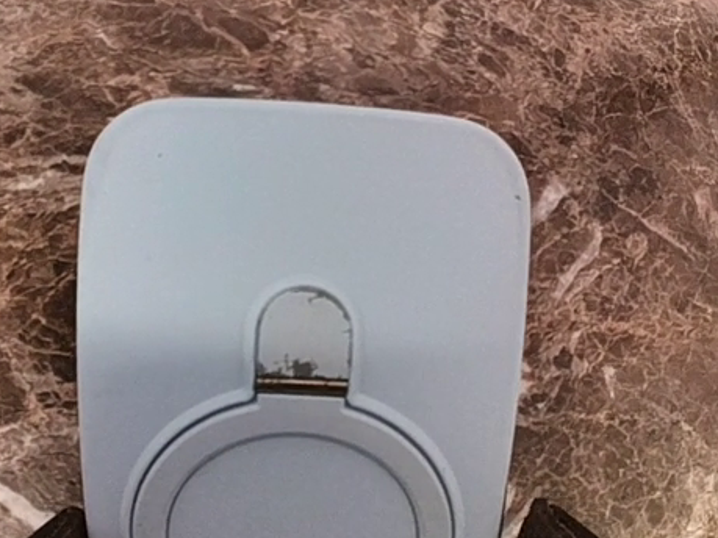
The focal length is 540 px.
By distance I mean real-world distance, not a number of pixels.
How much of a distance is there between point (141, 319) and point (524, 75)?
107mm

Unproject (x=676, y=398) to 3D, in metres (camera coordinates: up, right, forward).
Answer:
(-0.037, 0.093, 0.135)

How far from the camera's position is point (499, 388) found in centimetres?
8.8

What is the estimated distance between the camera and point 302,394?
0.081 meters

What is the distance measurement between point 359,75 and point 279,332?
0.063m

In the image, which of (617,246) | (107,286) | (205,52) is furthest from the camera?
(617,246)

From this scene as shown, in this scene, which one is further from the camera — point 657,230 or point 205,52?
point 657,230

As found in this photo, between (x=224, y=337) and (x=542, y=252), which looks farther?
(x=542, y=252)

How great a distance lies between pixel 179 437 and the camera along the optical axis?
0.078 metres

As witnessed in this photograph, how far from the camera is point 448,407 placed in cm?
8.6

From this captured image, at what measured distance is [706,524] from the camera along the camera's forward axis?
139mm

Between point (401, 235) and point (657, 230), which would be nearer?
point (401, 235)

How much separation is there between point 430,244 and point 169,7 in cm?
7.7

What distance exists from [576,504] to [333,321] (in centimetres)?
9.0

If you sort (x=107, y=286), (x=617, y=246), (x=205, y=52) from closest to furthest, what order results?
(x=107, y=286) → (x=205, y=52) → (x=617, y=246)

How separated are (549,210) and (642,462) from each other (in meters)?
0.076

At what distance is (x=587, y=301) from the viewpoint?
5.00 inches

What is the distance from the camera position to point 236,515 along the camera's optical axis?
80 millimetres

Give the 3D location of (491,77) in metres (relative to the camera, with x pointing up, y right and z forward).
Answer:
(0.047, 0.033, 0.124)

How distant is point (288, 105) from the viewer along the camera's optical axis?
84mm

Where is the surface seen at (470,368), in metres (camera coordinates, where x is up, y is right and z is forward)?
(-0.016, 0.018, 0.086)

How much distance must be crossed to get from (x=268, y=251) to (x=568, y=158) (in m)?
0.086

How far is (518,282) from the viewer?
89 millimetres
